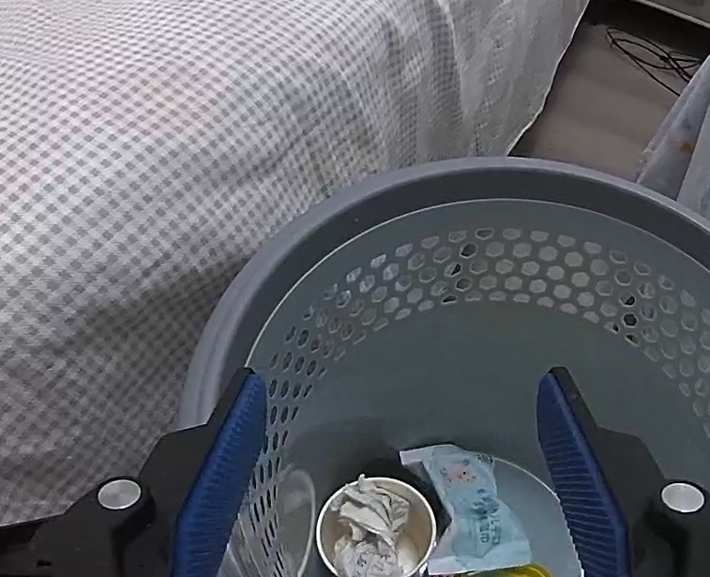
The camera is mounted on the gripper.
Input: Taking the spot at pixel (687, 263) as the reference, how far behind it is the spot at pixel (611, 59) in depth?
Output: 101.3 cm
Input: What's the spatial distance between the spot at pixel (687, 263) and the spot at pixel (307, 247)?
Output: 18.2 cm
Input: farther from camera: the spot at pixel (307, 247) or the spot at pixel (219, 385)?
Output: the spot at pixel (307, 247)
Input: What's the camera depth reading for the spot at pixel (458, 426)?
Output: 40.9 cm
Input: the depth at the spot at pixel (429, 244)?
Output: 28.7 cm
